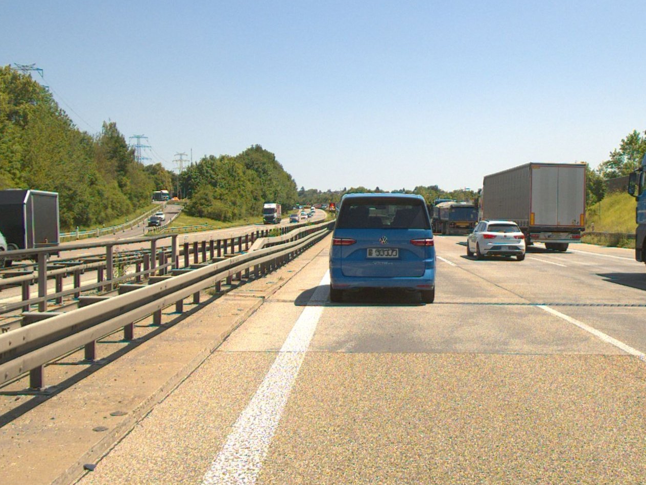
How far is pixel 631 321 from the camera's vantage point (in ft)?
38.9

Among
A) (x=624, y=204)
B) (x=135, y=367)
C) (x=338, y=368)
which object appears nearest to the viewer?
(x=135, y=367)

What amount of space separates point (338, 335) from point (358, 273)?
3.61 meters

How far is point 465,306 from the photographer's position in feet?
44.3

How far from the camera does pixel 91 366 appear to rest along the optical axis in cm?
789

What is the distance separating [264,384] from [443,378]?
1.65 m

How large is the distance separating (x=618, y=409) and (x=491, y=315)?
19.4 ft

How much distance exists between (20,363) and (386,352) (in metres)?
4.53

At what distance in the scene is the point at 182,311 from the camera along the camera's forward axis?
39.3ft

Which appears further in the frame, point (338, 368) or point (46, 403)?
point (338, 368)

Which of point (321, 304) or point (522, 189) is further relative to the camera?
point (522, 189)

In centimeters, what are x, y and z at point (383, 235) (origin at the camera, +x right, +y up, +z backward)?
(102, 11, -1379)

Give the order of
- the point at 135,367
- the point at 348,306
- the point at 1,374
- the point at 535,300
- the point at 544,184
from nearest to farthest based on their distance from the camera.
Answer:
the point at 1,374 < the point at 135,367 < the point at 348,306 < the point at 535,300 < the point at 544,184

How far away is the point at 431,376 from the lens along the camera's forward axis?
7.77 m

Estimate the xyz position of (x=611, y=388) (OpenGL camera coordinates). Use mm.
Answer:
(2556, -1237, -7192)

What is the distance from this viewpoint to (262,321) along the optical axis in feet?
38.5

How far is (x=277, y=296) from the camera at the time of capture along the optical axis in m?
15.1

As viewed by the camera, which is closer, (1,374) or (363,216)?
(1,374)

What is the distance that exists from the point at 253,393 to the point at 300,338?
116 inches

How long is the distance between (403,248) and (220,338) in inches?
187

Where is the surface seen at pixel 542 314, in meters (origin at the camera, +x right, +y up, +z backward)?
(3.40, -1.06, -12.60)

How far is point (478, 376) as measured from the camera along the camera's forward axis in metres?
7.76

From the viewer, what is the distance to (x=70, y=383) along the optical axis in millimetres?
6998
